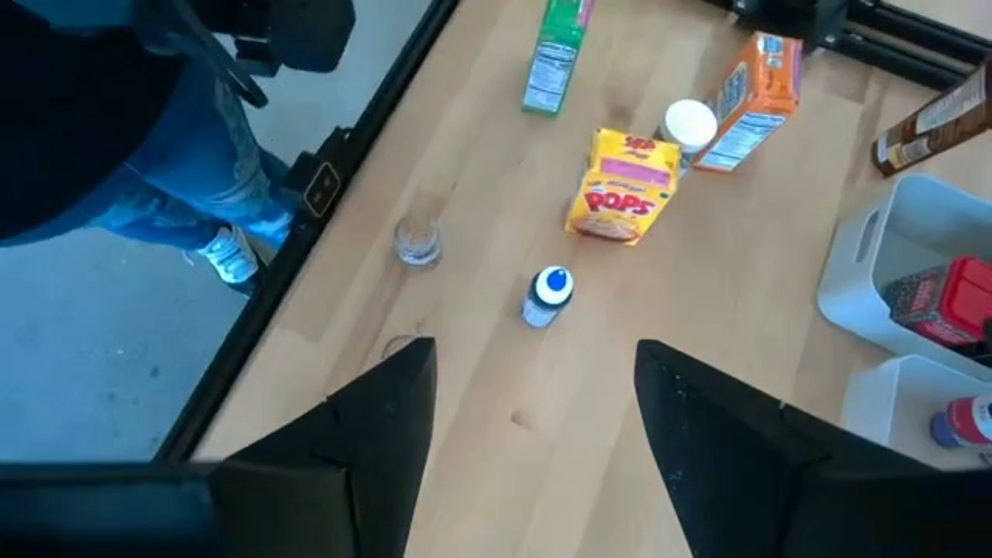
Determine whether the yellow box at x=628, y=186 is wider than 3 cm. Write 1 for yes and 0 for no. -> 1
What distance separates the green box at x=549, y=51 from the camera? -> 45.0 cm, roughly.
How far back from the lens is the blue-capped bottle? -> About 38.4 cm.
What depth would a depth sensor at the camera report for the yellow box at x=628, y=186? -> Approximately 40.5 cm.
